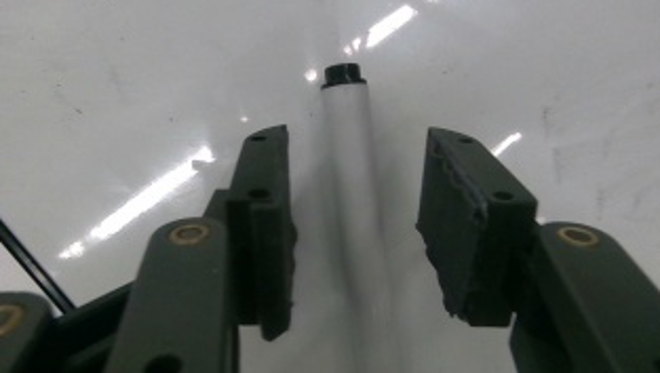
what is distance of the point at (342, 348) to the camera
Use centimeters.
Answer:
From where the picture was taken, the point at (342, 348) is about 11.2 cm away.
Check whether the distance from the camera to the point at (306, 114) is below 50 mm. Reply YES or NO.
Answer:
NO
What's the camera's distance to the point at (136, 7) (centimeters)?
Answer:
In camera coordinates, the point at (136, 7) has a depth of 10.5 cm.
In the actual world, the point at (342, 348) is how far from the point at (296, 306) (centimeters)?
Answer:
A straight line from the point at (342, 348) to the point at (296, 306) would be 1.6 cm long.
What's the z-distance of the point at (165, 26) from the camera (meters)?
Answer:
The point at (165, 26) appears at a camera distance of 0.106 m.
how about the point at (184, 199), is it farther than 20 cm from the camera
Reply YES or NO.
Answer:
NO
